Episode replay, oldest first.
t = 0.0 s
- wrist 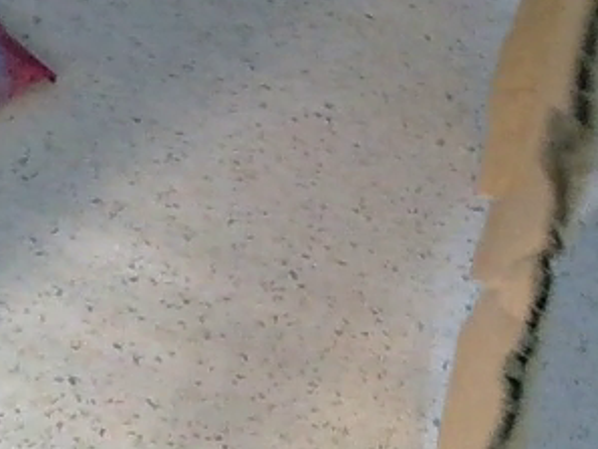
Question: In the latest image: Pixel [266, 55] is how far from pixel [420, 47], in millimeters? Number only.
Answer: 98

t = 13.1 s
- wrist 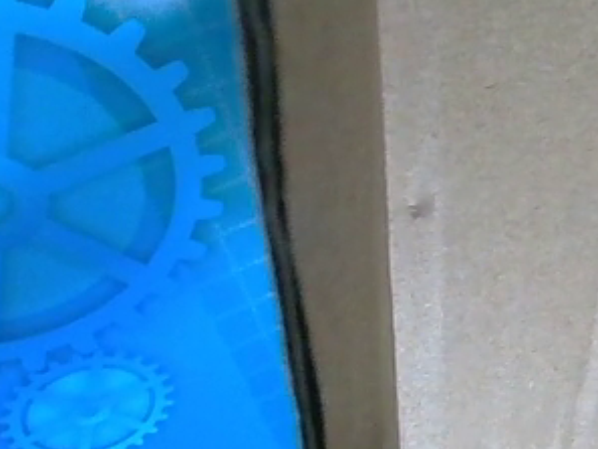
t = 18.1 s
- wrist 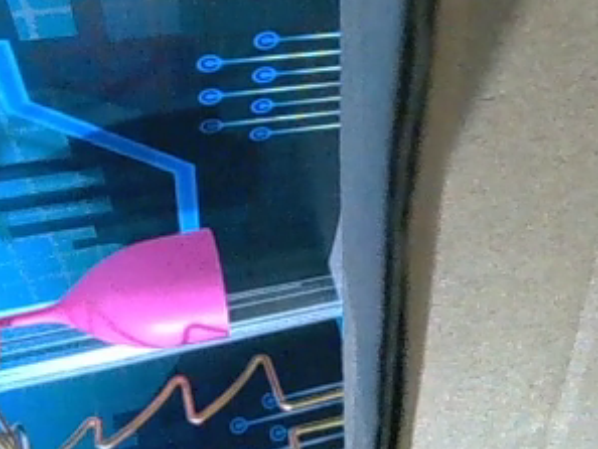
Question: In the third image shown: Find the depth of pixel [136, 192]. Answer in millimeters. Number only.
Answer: 670

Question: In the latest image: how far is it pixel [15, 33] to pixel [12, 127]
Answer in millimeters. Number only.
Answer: 93

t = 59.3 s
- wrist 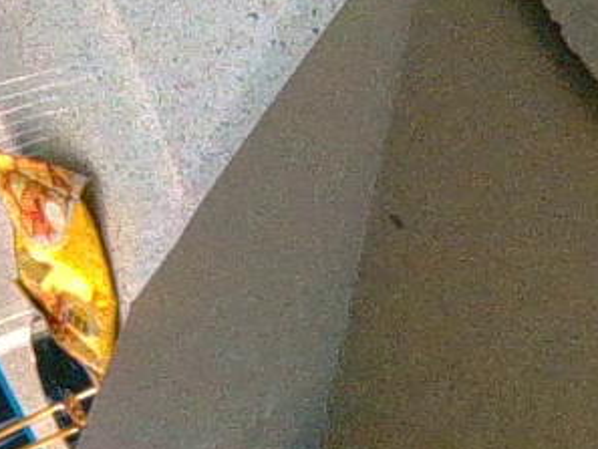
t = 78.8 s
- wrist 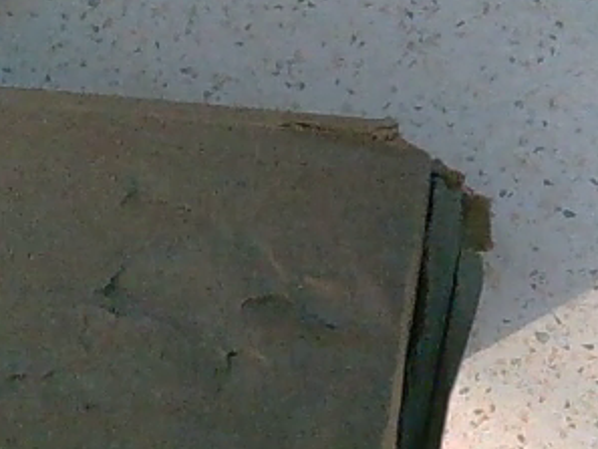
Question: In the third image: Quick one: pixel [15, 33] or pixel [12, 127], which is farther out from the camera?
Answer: pixel [12, 127]

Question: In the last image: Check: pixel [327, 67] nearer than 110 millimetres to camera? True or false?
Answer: false

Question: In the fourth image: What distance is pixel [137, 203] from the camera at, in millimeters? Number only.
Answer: 448

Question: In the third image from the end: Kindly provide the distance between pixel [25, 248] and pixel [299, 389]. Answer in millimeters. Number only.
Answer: 335

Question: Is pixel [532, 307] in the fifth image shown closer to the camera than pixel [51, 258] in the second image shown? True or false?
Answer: true

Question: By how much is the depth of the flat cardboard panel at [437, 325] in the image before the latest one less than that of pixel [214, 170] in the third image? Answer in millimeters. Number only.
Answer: 565

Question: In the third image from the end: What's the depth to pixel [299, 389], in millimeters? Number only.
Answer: 881

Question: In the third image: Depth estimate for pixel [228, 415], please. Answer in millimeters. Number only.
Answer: 859

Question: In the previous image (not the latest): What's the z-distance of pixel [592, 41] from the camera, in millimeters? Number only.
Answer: 135

